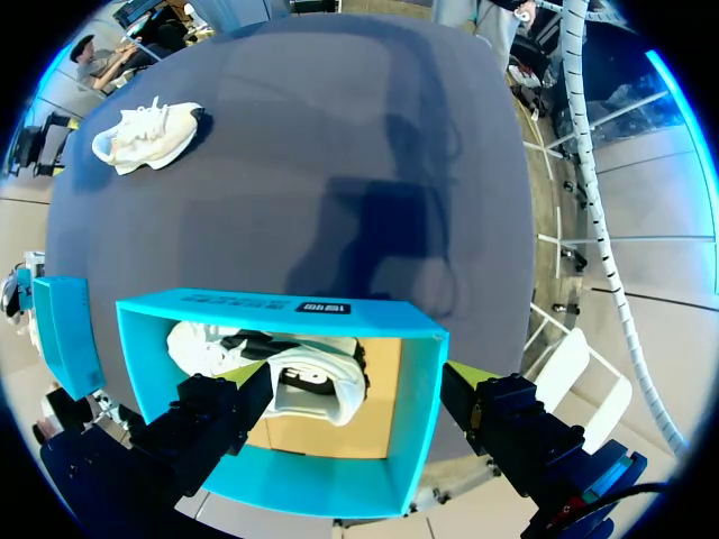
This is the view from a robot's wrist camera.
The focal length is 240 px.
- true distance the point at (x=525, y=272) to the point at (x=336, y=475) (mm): 466
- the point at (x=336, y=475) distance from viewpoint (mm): 286
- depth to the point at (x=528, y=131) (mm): 1092
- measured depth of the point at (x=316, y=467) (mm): 300
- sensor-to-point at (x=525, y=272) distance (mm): 334
